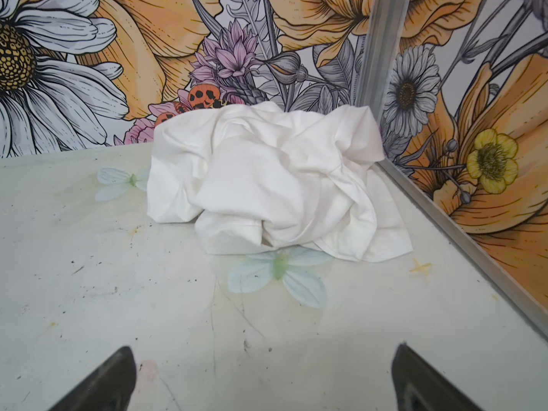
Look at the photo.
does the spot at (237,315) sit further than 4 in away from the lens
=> yes
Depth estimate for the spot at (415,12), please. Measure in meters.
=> 0.377 m or so.
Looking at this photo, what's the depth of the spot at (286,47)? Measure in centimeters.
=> Roughly 42.5 cm.
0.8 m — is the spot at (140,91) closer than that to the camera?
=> yes
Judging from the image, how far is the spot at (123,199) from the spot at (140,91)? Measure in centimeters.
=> Somewhere around 19.7 cm.
